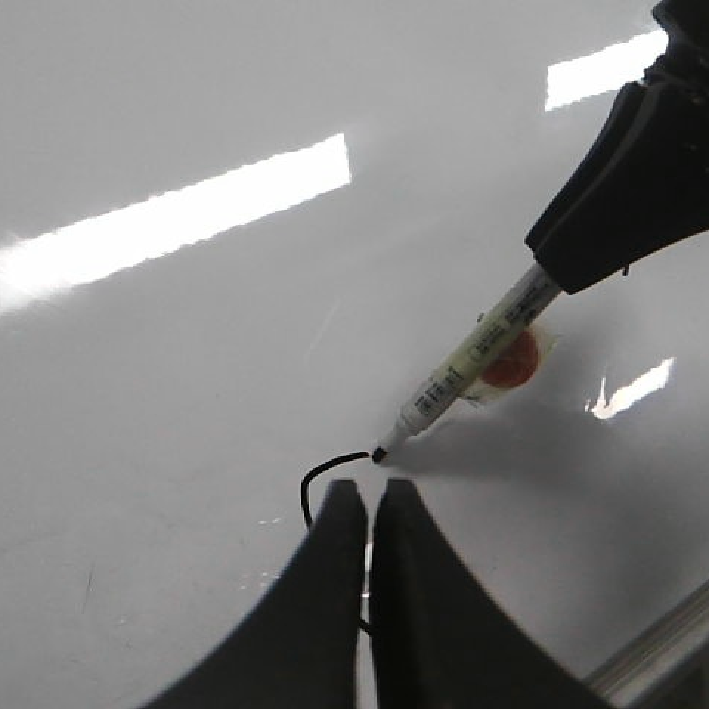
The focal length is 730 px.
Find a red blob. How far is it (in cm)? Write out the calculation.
Pixel: (519, 362)
Edges: (495, 386), (537, 344)
Size in pixels = √((537 − 495)² + (386 − 344)²) = 59 px
Physical size ≈ 2.3 cm
Depth = focal length × physical size ÷ size in pixels = 730 × 2.3 ÷ 59 = 28.5 cm
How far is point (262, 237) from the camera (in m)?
0.330
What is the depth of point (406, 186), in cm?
36.9
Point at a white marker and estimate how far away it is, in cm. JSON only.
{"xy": [535, 291], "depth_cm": 26.4}
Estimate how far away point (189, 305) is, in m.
0.307
